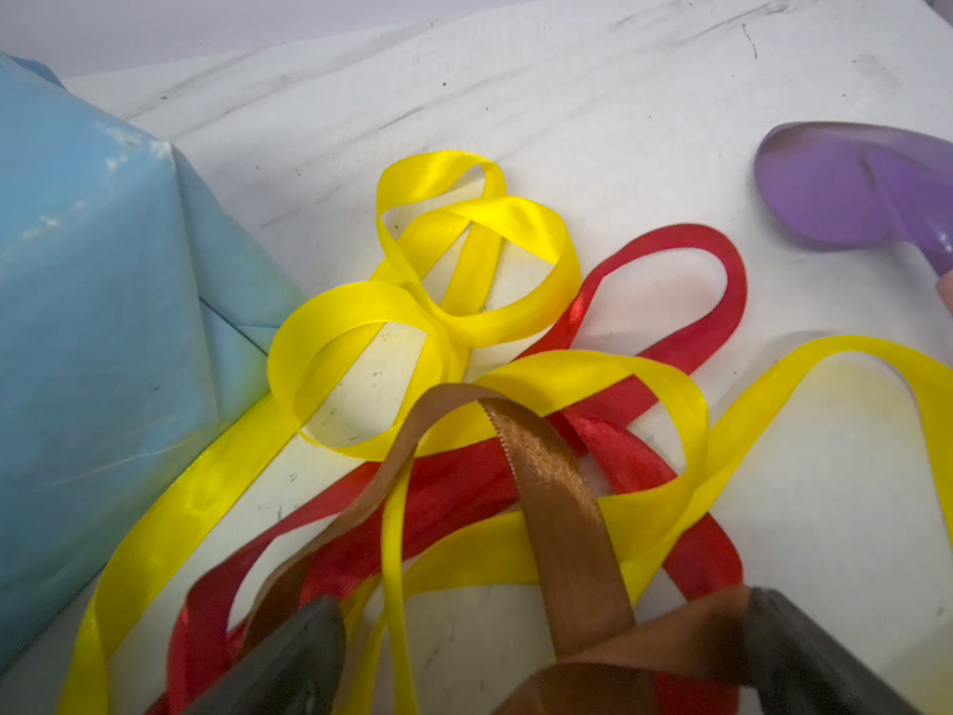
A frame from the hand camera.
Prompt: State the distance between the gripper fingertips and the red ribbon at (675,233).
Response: approx 12.3 cm

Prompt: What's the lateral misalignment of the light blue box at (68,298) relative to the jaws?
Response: Looks like 11.2 cm left.

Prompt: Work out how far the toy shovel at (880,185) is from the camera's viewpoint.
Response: The depth is 14.8 cm.

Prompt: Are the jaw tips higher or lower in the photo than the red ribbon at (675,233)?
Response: In the photo, the jaw tips appear lower than the red ribbon at (675,233).

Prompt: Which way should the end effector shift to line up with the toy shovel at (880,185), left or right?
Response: Hmm, right.

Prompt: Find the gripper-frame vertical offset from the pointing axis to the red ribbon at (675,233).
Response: You'd move 6.1 cm up.

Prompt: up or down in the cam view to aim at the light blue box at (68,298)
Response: It's up.

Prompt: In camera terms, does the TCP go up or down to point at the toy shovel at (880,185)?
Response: The answer is up.

